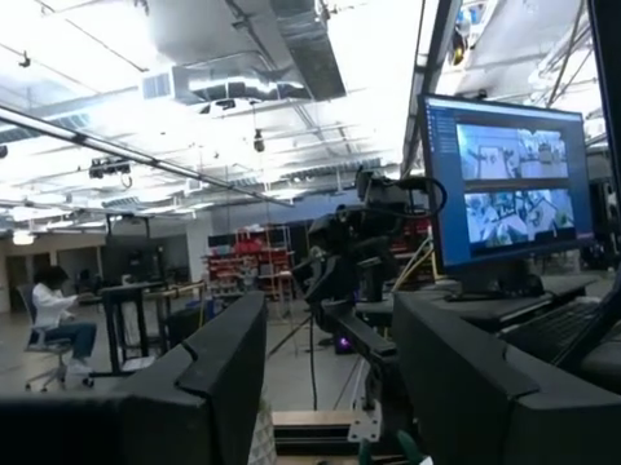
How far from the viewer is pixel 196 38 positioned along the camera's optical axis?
11.164ft

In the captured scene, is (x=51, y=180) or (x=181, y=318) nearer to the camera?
(x=181, y=318)

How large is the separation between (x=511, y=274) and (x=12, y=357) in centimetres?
592.6

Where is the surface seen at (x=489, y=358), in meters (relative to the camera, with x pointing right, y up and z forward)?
(0.030, -0.021, 0.071)

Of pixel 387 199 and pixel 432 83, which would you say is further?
pixel 432 83

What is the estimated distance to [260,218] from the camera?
18.302ft

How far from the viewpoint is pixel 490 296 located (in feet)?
3.518

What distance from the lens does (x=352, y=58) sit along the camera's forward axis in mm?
3807

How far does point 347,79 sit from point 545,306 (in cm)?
356.2

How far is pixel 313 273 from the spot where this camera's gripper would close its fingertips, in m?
0.534

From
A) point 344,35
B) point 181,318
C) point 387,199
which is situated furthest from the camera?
point 181,318

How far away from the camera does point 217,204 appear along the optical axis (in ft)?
18.151

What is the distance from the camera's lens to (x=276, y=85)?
12.834ft

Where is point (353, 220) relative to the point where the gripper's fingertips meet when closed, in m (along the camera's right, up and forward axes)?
(0.062, 0.039, 0.555)

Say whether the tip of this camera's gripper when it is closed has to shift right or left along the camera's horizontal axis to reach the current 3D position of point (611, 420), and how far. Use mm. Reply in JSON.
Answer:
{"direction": "right", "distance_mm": 25}

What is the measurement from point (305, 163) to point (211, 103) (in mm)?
1881

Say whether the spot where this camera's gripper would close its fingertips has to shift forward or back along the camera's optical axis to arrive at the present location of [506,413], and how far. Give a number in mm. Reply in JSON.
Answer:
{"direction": "back", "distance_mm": 49}

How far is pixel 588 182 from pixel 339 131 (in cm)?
434.1

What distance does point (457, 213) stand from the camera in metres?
0.993

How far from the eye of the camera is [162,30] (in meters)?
3.227

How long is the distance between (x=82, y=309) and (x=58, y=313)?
42.0cm

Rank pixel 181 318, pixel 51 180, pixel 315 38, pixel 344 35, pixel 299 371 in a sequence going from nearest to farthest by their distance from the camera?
pixel 315 38, pixel 344 35, pixel 299 371, pixel 181 318, pixel 51 180

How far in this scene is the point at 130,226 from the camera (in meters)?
4.656

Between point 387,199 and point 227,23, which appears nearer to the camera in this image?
point 387,199

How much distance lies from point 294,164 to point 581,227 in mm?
4426

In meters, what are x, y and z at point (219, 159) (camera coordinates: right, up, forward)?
(-1.206, 0.962, 5.483)

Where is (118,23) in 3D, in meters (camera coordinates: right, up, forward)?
(-1.443, 1.568, 3.074)
